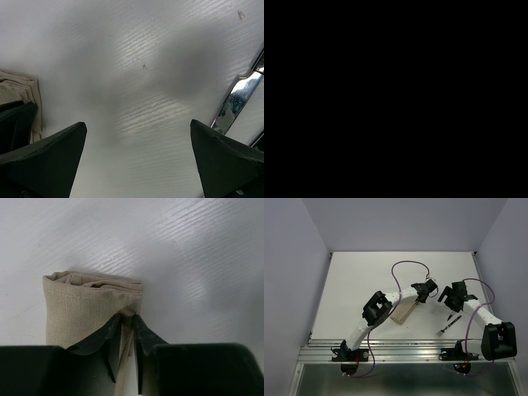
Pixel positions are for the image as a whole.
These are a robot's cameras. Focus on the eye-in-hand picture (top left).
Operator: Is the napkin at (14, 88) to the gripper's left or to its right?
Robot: left
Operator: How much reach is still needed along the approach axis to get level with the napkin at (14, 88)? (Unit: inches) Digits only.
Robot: 2.7
